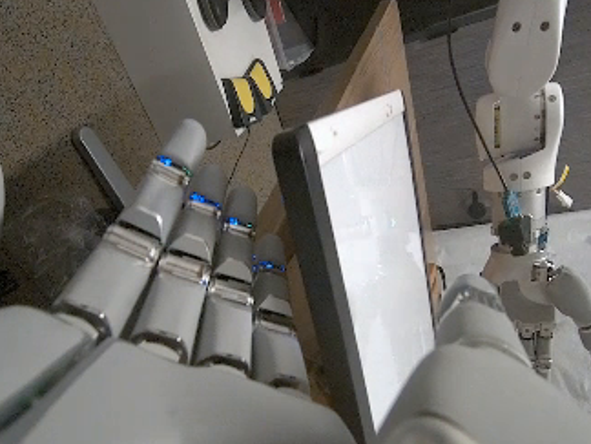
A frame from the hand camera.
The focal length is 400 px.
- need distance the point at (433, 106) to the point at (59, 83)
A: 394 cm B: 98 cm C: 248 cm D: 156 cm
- D
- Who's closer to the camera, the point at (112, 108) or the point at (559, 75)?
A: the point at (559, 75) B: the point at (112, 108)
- B
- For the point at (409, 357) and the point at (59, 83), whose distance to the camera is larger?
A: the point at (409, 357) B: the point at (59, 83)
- B
